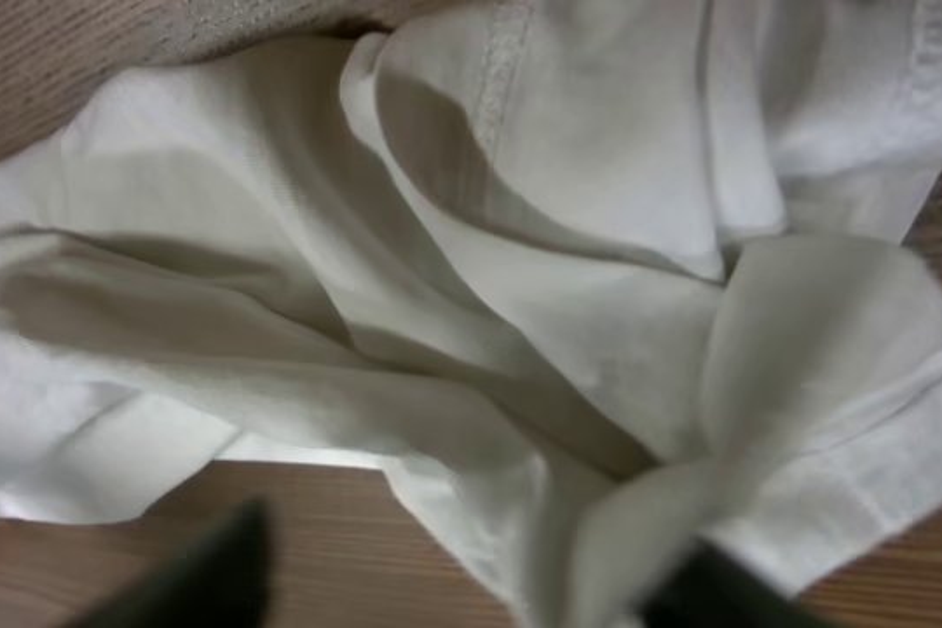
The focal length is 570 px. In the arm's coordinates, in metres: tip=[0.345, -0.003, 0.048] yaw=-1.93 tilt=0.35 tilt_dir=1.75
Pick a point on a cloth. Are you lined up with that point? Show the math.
Cloth: at (478, 253)
Where the gripper would land: (512, 378)
Error right in the image: about -0.006 m
Error up in the image: about 0.034 m
Image right, in the arm's axes = (cos(yaw), sin(yaw)) = (cos(-1.93), sin(-1.93)) = (-0.352, -0.936)
Image up, in the arm's axes = (-sin(yaw), cos(yaw)) = (0.936, -0.352)
Move = error right * image right + error up * image up = -0.006 * (-0.352, -0.936) + 0.034 * (0.936, -0.352) = (0.034, -0.006) m
Target = tip + move = (0.345, -0.003) + (0.034, -0.006) = (0.379, -0.009) m
Length of the move = sqrt(0.034^2 + (-0.006)^2) = 0.035 m
Lined up (within 0.02 m)? 0.035 >= 0.02, so no
